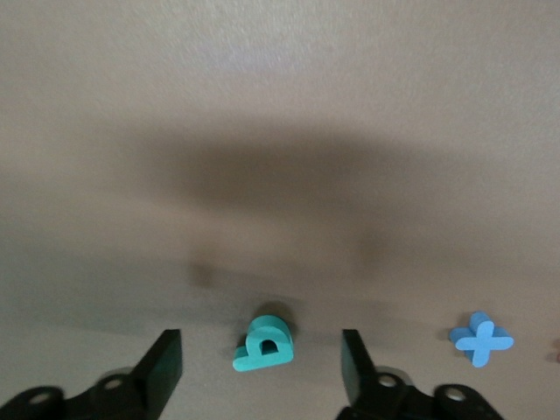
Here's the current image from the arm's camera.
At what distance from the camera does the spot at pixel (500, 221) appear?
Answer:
154 millimeters
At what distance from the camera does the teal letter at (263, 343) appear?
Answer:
173 millimeters
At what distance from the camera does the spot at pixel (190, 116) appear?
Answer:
135 millimeters
